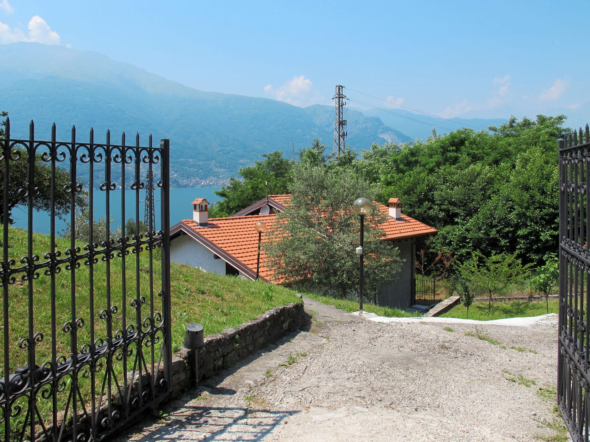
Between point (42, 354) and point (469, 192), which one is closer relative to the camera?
point (42, 354)

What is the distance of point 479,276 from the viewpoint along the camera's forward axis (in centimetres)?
1814

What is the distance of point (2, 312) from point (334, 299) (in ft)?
27.6

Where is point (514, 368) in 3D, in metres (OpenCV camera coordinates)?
(3.26, 2.20, 6.66)

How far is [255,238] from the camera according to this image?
698 inches

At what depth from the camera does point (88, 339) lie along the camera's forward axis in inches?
185

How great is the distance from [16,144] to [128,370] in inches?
103

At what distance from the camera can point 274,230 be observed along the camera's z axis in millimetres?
15984

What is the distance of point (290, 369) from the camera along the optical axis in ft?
19.4

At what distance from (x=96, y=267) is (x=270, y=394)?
12.5 ft

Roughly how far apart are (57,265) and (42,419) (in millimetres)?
1215

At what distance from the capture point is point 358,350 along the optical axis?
6980 mm

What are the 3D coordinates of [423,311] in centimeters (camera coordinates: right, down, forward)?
(553, 392, 1933)

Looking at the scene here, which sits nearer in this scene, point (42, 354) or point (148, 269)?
point (42, 354)

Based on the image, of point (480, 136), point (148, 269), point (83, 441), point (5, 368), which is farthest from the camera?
point (480, 136)

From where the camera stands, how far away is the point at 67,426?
11.2 feet

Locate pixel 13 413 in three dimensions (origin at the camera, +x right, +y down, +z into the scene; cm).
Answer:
(-213, 146, 340)

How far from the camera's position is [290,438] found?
408 cm

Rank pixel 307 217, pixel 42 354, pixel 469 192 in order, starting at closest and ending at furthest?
pixel 42 354
pixel 307 217
pixel 469 192

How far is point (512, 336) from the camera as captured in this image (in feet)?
28.5

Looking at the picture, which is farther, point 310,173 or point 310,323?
point 310,173

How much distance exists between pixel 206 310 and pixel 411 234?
49.5 feet

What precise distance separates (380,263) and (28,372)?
12487 millimetres
